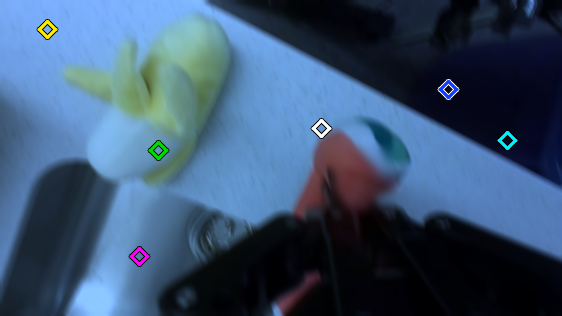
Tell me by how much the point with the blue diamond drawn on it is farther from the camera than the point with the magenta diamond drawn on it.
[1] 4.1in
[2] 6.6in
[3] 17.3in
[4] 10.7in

3

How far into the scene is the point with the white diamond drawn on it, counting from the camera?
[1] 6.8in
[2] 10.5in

2

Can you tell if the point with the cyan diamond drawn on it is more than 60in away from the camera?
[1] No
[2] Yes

1

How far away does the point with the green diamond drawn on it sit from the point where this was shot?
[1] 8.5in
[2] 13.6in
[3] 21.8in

1

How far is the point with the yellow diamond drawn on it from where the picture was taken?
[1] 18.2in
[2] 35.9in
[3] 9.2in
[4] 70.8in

3

